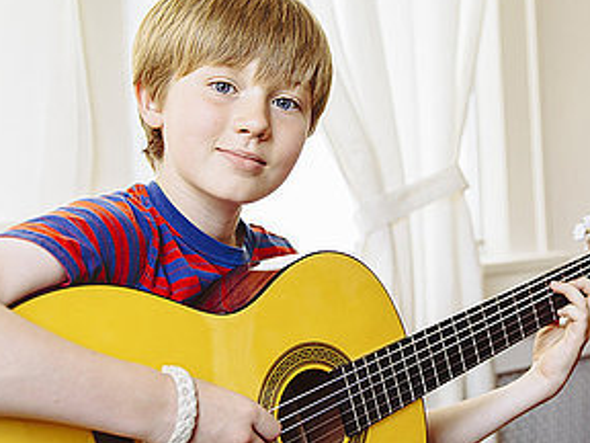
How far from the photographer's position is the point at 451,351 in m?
1.18

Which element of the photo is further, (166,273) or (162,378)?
(166,273)

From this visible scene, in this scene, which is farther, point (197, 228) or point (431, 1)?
point (431, 1)

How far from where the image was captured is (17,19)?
59.6 inches

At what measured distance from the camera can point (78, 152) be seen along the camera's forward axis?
61.9 inches

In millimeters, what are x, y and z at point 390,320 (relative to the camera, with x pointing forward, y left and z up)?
(1159, -111, -116)

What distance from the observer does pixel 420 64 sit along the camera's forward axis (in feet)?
6.69

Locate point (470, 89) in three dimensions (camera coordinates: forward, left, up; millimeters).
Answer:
(2074, -368, 277)

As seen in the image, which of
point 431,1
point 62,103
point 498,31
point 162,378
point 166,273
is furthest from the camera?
point 498,31

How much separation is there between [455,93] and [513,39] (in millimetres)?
477

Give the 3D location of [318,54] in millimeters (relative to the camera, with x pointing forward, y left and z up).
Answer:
(1136, -27, 190)

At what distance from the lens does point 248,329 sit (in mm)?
1018

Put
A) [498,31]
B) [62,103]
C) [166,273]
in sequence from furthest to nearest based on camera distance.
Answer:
[498,31] → [62,103] → [166,273]

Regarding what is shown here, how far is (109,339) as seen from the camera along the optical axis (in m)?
0.92

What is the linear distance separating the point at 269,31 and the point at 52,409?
48cm

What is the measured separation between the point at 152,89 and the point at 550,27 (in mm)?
1674

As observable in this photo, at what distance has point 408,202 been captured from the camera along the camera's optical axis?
1.92 meters

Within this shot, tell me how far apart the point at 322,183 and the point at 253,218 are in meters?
0.19

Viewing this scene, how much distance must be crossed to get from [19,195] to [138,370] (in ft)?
2.29

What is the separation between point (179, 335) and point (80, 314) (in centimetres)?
10

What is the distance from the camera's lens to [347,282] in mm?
1131

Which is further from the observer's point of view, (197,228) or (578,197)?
(578,197)

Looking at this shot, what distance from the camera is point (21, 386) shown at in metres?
0.81
